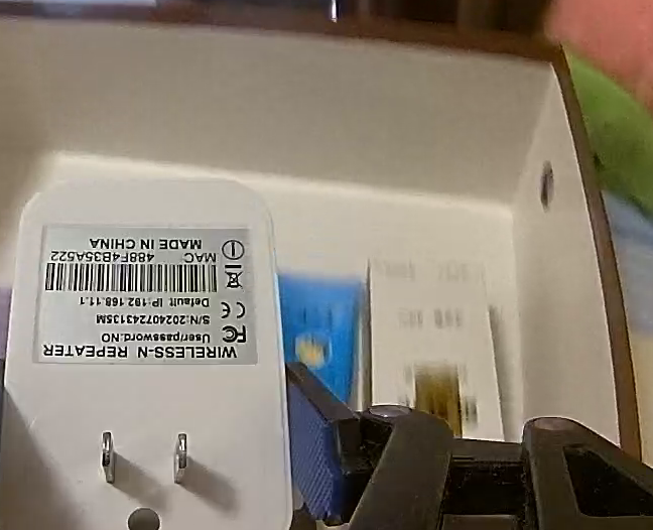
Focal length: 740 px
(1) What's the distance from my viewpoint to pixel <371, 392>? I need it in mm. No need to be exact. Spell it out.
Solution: three hundred thirty-two millimetres
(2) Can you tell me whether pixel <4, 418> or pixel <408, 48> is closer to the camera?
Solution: pixel <4, 418>
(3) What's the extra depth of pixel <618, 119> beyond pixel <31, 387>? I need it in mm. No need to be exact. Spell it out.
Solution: two hundred ninety millimetres
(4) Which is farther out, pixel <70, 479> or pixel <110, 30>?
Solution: pixel <110, 30>
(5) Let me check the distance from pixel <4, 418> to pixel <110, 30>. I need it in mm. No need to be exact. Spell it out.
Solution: three hundred seven millimetres
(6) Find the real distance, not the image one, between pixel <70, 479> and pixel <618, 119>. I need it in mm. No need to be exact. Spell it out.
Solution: three hundred eighty-three millimetres
